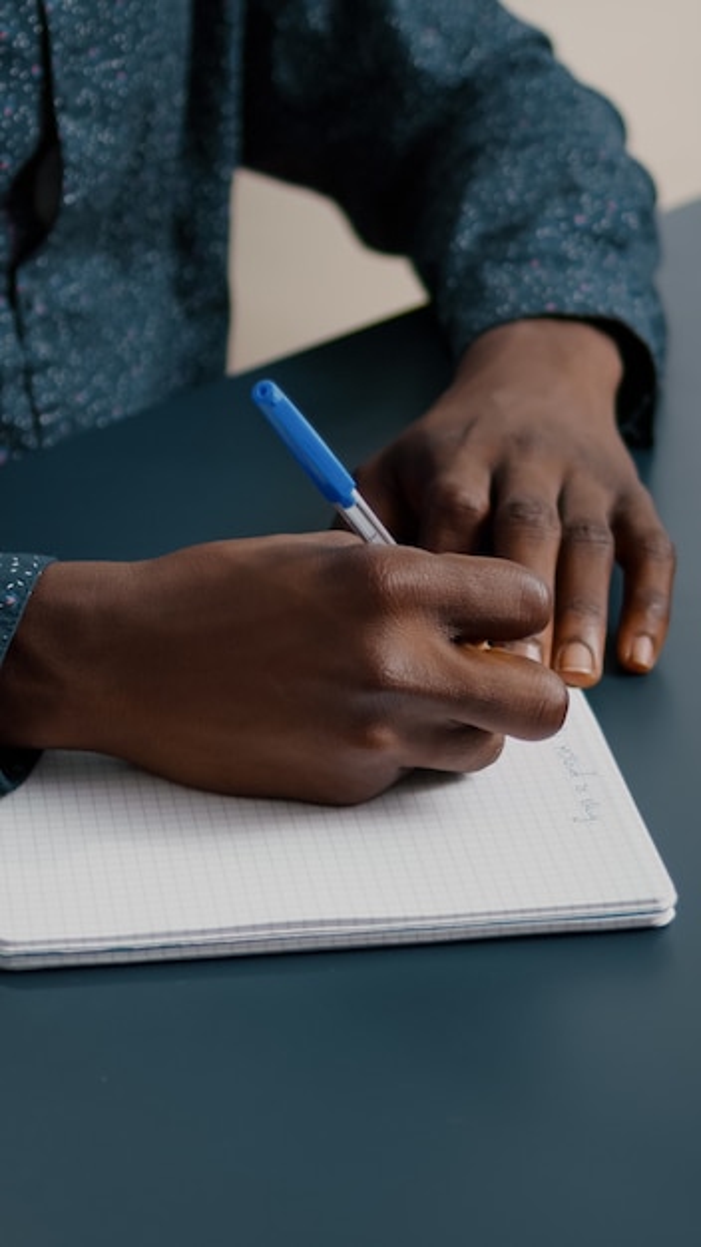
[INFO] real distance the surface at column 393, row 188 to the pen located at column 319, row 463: 45 centimeters
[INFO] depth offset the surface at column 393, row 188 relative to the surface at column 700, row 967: 47 centimeters
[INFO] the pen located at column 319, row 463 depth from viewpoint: 95 centimeters
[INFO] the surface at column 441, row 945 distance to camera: 89 centimeters
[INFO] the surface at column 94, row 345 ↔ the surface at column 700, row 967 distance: 52 centimeters
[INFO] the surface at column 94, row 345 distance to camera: 129 centimeters
